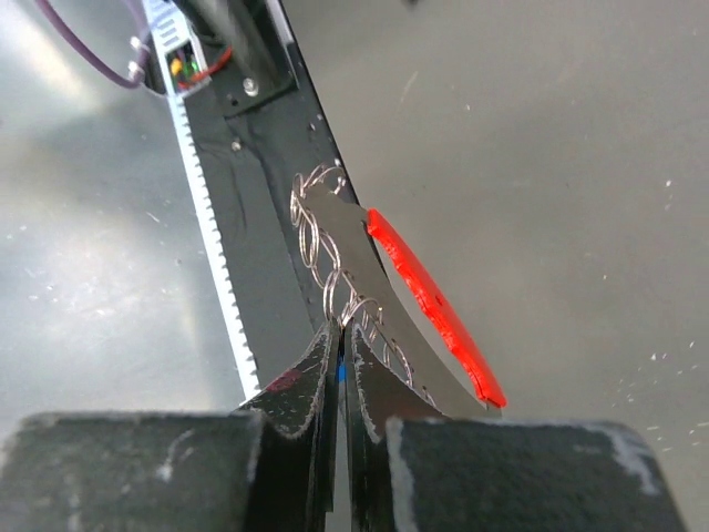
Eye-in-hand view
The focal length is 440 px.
Query: I want to know how far the surface at (x=23, y=324) is from the surface at (x=678, y=333). I need it in millimetres.
Result: Approx. 513 millimeters
Query: The surface at (x=204, y=24) — depth, in millimetres?
Result: Approx. 369 millimeters
Query: At what distance from the camera does the surface at (x=513, y=217) appear, in millimetres?
Result: Approx. 298 millimeters
Query: What's the camera's distance to the surface at (x=678, y=333), in millimetres?
Result: Approx. 259 millimeters
Query: Distance from the surface at (x=513, y=217) to the surface at (x=445, y=131), in millimetres?
Result: Approx. 83 millimeters
Query: What is the distance between the camera and the surface at (x=51, y=310), in millimetres?
Result: Approx. 384 millimeters
Query: How far into the scene is the surface at (x=445, y=131), counting from the camera, in millimetres?
Result: Approx. 323 millimeters
